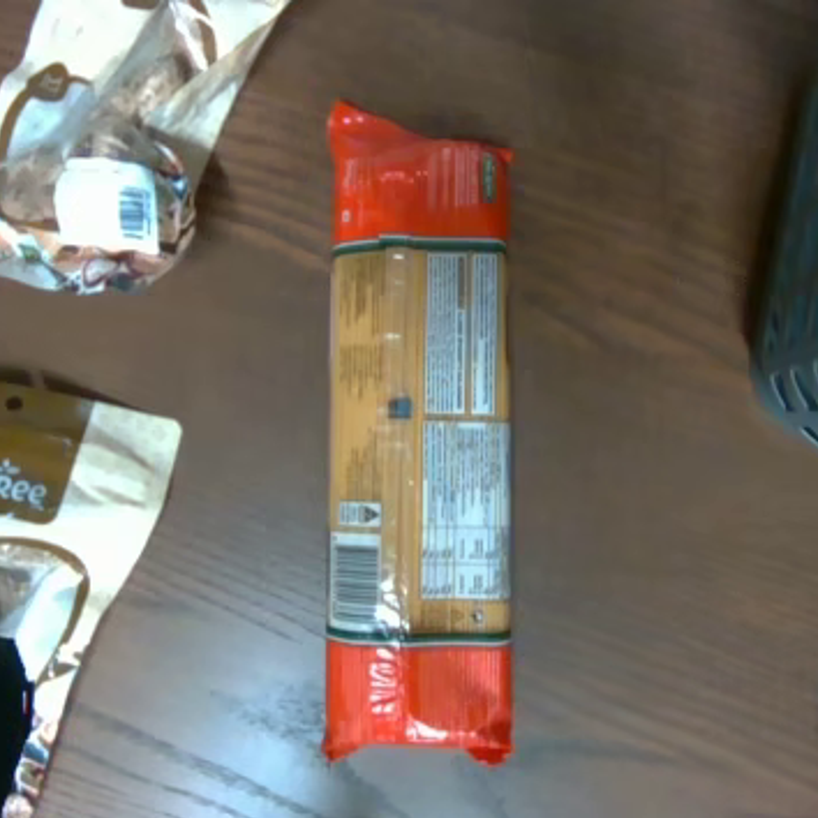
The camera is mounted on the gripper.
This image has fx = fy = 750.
Query: From the image, estimate how long the orange snack packet really is. Answer in centimeters. Tell me briefly.
Result: I'd say 27.7 centimetres.
Query: Compared to 6 centimetres, is the orange snack packet wider? Reply YES or NO.
Result: YES
Query: Depth of the foil pouch at (x=70, y=220) from the viewer in centimeters? Tell me briefly.
Result: 34.1 centimetres.
Query: Give the depth of the orange snack packet relative to the camera. Answer in centimeters. Tell me briefly.
Result: 34.5 centimetres.
